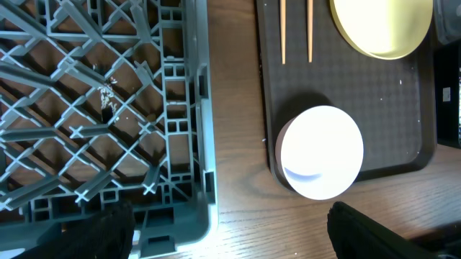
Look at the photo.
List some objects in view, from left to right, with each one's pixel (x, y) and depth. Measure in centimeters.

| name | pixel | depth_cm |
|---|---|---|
| gray plastic dish rack | [60, 165] | 26.5 |
| wooden chopstick | [310, 11] | 33.2 |
| white bowl | [319, 152] | 34.1 |
| yellow bowl | [384, 29] | 36.6 |
| black tray | [391, 103] | 37.6 |
| black box | [447, 59] | 37.6 |

